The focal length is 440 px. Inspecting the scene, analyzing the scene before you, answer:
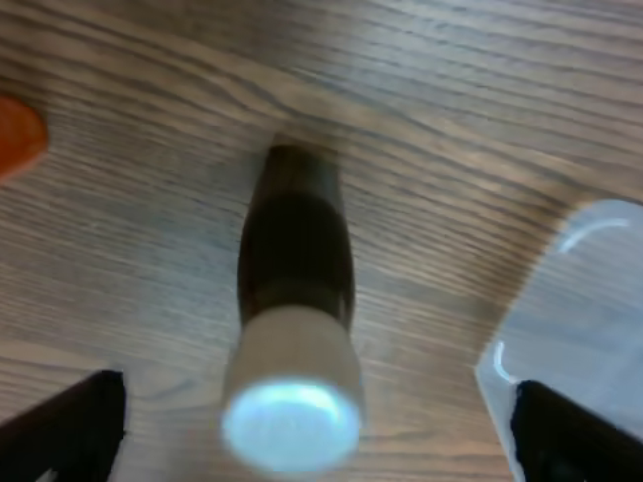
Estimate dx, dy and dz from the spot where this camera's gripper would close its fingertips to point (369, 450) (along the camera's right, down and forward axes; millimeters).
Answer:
(29, 90, 161)

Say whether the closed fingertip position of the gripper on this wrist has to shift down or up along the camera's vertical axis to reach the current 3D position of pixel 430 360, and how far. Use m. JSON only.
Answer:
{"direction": "down", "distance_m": 0.028}

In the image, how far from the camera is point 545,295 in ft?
0.681

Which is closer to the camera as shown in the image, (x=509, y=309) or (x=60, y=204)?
(x=60, y=204)

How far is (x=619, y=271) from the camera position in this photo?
20.2 cm

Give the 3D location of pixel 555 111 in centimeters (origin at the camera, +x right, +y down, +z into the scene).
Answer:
(9.0, -5.0, 16.8)

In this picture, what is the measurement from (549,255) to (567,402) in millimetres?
133

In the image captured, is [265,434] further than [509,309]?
No

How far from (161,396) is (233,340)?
57 mm

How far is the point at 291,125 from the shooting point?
0.167 meters

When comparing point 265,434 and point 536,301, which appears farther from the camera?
point 536,301

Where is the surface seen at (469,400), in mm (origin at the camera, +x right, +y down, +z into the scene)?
(82, 88, 239)

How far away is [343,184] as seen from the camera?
0.179 m

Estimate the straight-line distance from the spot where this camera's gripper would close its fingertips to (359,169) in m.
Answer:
0.104

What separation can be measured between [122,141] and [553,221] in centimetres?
18.2

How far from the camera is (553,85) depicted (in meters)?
0.163

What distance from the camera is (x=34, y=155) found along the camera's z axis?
0.160 metres

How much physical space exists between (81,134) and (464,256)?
0.167 m

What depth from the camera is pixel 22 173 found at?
0.567 ft

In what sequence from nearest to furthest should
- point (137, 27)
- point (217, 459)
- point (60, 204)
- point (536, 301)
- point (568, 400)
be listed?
point (568, 400) → point (137, 27) → point (60, 204) → point (536, 301) → point (217, 459)

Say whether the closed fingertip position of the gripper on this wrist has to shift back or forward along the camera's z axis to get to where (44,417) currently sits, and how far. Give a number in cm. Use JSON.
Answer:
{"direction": "back", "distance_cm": 2.6}

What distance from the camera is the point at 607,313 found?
0.702ft

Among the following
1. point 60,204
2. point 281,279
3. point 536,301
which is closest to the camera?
point 281,279

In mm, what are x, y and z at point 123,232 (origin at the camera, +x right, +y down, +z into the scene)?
(-85, -4, 186)

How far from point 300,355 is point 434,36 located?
0.414 feet

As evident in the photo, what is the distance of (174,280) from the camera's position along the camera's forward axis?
19.8 cm

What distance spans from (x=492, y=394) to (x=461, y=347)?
0.041 m
